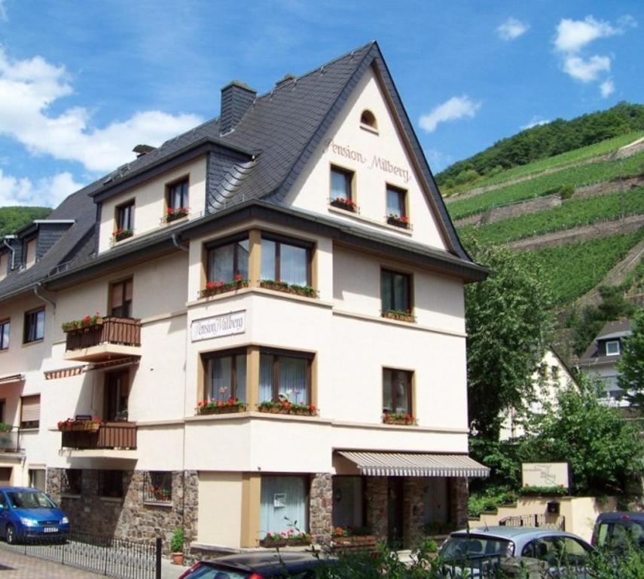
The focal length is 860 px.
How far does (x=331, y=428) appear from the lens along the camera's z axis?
73.8ft

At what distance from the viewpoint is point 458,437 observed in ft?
87.0

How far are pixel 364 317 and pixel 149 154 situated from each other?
12729mm

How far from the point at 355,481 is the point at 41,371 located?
42.8 feet

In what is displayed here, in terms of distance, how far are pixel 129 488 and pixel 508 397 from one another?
16.1m

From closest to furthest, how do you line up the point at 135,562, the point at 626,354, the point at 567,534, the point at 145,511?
the point at 567,534, the point at 135,562, the point at 145,511, the point at 626,354

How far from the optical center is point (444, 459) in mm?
25344

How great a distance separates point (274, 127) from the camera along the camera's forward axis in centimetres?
2631

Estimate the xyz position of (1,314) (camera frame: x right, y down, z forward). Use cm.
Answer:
(-1264, 96, 3388)

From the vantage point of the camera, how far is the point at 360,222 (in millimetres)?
25234

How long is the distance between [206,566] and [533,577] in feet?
13.7

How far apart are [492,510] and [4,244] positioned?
22196 millimetres

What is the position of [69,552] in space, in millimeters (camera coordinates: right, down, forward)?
(-6310, 6584, 21500)

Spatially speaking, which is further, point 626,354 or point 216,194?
point 626,354

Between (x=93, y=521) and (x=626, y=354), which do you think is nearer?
(x=93, y=521)

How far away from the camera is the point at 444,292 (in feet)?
89.8

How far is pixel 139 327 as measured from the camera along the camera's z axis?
1005 inches

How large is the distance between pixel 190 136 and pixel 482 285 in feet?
42.7

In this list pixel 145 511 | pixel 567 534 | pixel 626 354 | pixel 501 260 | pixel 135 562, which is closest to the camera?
pixel 567 534

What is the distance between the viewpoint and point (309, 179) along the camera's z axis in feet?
78.8

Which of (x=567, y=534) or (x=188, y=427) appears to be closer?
(x=567, y=534)

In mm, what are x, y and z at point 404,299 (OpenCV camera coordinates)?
(2496, 309, 26141)

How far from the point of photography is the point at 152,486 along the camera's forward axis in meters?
24.0
